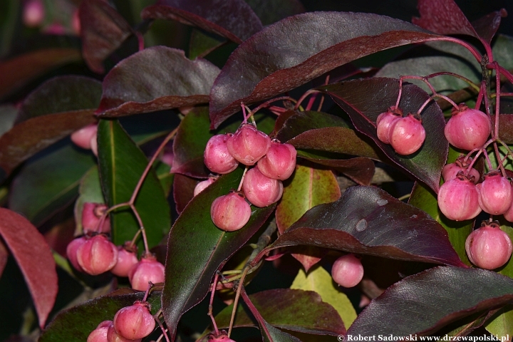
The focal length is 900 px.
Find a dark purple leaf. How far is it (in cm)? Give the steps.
Location: (302, 57)
Opposite edges: (212, 89), (439, 35)
Span in pixels = √((439 - 212)² + (89 - 35)²) = 233 px
Physical span ≈ 6.2 cm
Distance from the camera = focal length × physical span / span in pixels = 900 × 6.2 / 233 = 23.9 cm
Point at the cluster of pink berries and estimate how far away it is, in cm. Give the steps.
Location: (254, 177)
Opposite edges: (221, 229), (264, 133)
Span in pixels = √((264 - 221)² + (229 - 133)²) = 105 px
Physical span ≈ 2.7 cm
Distance from the camera = focal length × physical span / span in pixels = 900 × 2.7 / 105 = 23.1 cm
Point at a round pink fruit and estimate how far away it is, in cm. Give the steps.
Location: (489, 246)
Opposite edges: (465, 245), (512, 249)
Span in pixels = √((512 - 465)² + (249 - 245)²) = 47 px
Physical span ≈ 1.1 cm
Distance from the camera = focal length × physical span / span in pixels = 900 × 1.1 / 47 = 21.1 cm
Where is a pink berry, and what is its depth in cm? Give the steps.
Location: (467, 128)
Opposite edges: (444, 132), (491, 125)
Span in pixels = √((491 - 444)² + (132 - 125)²) = 48 px
Physical span ≈ 1.2 cm
Distance from the camera = focal length × physical span / span in pixels = 900 × 1.2 / 48 = 22.5 cm
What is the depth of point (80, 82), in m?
0.314
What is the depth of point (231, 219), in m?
0.228
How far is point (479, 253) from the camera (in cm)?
21.6
